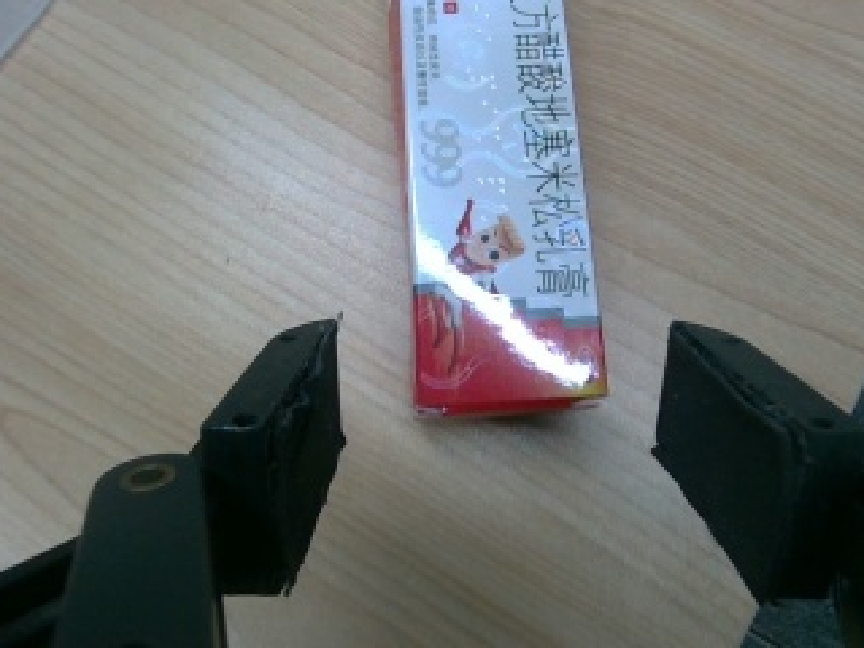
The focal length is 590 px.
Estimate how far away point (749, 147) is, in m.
0.161
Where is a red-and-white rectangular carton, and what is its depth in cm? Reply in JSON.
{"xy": [508, 317], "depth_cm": 12.4}
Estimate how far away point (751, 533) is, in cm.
7.4
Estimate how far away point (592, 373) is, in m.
0.122
